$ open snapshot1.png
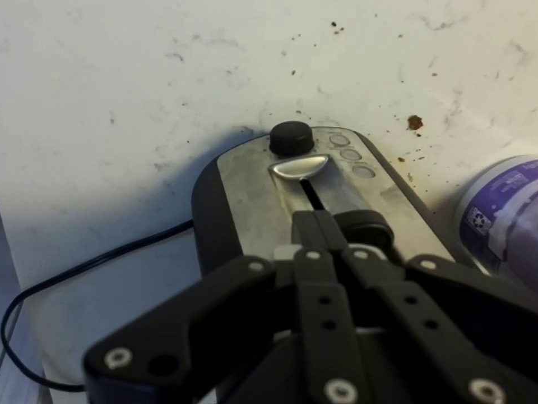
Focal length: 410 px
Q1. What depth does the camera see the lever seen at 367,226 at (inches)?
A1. 8.2 inches

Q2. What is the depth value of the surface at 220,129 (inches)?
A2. 11.7 inches

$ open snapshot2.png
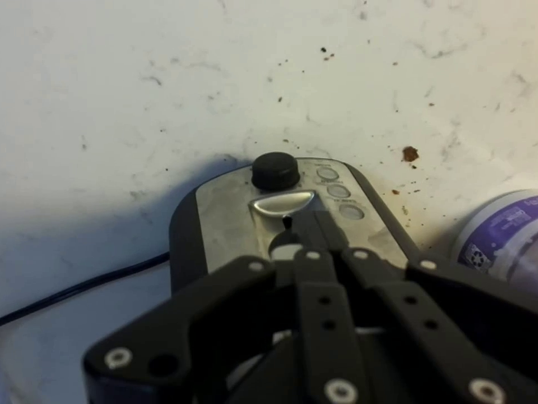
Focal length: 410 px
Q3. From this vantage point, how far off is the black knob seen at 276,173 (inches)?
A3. 9.3 inches

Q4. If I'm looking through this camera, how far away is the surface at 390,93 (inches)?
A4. 11.1 inches

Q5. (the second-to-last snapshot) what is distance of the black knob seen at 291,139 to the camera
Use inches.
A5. 10.1 inches

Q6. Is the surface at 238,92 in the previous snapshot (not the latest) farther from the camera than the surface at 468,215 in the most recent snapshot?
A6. no

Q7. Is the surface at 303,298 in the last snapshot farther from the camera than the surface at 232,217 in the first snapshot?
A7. no

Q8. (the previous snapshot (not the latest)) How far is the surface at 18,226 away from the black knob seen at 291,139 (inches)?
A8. 8.6 inches

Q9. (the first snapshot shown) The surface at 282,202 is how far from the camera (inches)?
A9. 9.1 inches

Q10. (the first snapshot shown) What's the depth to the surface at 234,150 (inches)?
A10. 11.1 inches

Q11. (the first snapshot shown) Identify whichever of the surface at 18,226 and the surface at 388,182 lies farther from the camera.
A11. the surface at 18,226

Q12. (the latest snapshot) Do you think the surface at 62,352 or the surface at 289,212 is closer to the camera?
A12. the surface at 289,212

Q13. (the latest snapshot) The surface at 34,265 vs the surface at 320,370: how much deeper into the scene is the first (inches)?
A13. 8.7 inches

